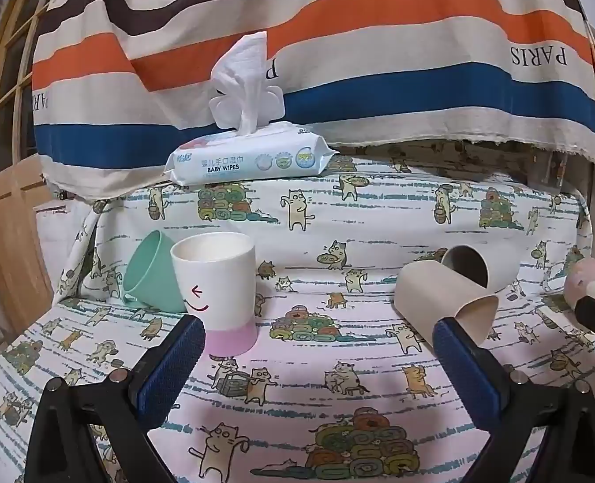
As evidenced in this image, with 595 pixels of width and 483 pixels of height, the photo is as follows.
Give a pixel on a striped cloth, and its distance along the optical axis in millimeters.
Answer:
[362, 55], 310 millimeters

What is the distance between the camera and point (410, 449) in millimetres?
134

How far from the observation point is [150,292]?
0.918 ft

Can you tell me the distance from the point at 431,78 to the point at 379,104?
90 millimetres

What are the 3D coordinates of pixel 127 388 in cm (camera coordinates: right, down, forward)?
(-4.9, 4.2, 5.8)

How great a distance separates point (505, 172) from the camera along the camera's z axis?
413 mm

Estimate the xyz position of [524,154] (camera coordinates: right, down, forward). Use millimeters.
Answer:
(425, -167, 359)

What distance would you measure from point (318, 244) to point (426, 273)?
140 mm

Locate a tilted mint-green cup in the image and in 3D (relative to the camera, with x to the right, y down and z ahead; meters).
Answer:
[153, 273], at (-0.163, 0.036, 0.273)

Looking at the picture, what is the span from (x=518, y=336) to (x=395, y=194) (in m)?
0.238

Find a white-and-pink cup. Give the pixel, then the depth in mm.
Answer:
[216,292], 213 mm

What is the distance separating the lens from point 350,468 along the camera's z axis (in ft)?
0.418

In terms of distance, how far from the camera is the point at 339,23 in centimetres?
29.2

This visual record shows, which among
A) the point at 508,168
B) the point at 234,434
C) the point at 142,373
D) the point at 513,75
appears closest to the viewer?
the point at 142,373

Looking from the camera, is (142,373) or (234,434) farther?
(234,434)

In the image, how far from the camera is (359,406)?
181mm

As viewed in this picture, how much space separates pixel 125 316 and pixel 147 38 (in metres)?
0.404

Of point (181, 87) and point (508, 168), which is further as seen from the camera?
point (508, 168)

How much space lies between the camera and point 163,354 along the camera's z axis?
75 mm

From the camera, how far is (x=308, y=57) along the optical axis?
12.93 inches
